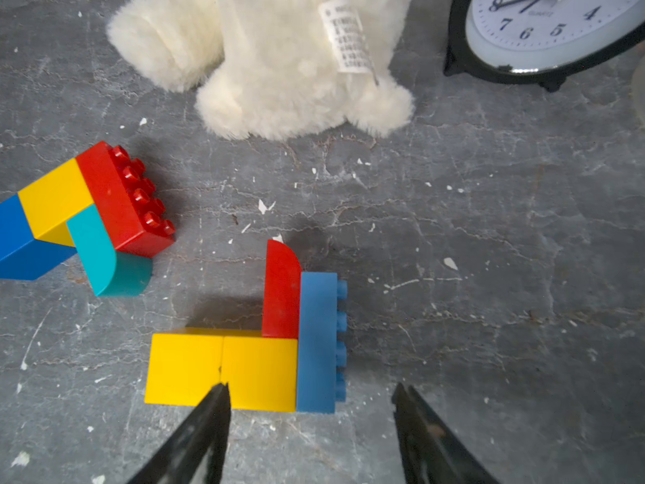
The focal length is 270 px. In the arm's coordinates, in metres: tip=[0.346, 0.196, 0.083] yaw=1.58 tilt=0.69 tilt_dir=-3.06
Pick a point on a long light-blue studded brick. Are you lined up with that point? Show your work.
Long light-blue studded brick: at (320, 348)
Where the gripper would land if lowered straight down: (321, 376)
Gap right in the picture ~ 0.000 m
Gap up in the picture ~ 0.011 m
Picture right, in the arm's axes = (cos(yaw), sin(yaw)) = (cos(1.58), sin(1.58)) = (-0.009, 1.000)
Picture up, in the arm's axes = (-sin(yaw), cos(yaw)) = (-1.000, -0.009)
Move = gap right * picture right + gap up * picture up = 0.000 * (-0.009, 1.000) + 0.011 * (-1.000, -0.009) = (-0.011, 0.000) m
Goal = tip + move = (0.346, 0.196) + (-0.011, 0.000) = (0.335, 0.196) m
Distance to move = sqrt((-0.011)**2 + 0.000**2) = 0.011 m
Lined up (within 0.02 m)? 0.011 < 0.02, so yes
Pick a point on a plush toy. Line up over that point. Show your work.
Plush toy: at (277, 91)
Where the gripper would land if lowered straight down: (321, 376)
Gap right in the picture ~ -0.020 m
Gap up in the picture ~ 0.122 m
Picture right, in the arm's axes = (cos(yaw), sin(yaw)) = (cos(1.58), sin(1.58)) = (-0.009, 1.000)
Picture up, in the arm's axes = (-sin(yaw), cos(yaw)) = (-1.000, -0.009)
Move = gap right * picture right + gap up * picture up = -0.020 * (-0.009, 1.000) + 0.122 * (-1.000, -0.009) = (-0.122, -0.021) m
Goal = tip + move = (0.346, 0.196) + (-0.122, -0.021) = (0.224, 0.175) m
Distance to move = sqrt((-0.122)**2 + (-0.021)**2) = 0.124 m
Lined up before moving (within 0.02 m)? 0.124 >= 0.02, so no
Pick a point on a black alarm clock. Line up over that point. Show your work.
Black alarm clock: at (514, 41)
Where the gripper would land if lowered straight down: (321, 376)
Gap right in the picture ~ 0.118 m
Gap up in the picture ~ 0.178 m
Picture right, in the arm's axes = (cos(yaw), sin(yaw)) = (cos(1.58), sin(1.58)) = (-0.009, 1.000)
Picture up, in the arm's axes = (-sin(yaw), cos(yaw)) = (-1.000, -0.009)
Move = gap right * picture right + gap up * picture up = 0.118 * (-0.009, 1.000) + 0.178 * (-1.000, -0.009) = (-0.179, 0.116) m
Goal = tip + move = (0.346, 0.196) + (-0.179, 0.116) = (0.167, 0.312) m
Distance to move = sqrt((-0.179)**2 + 0.116**2) = 0.213 m
Lined up before moving (within 0.02 m)? 0.213 >= 0.02, so no
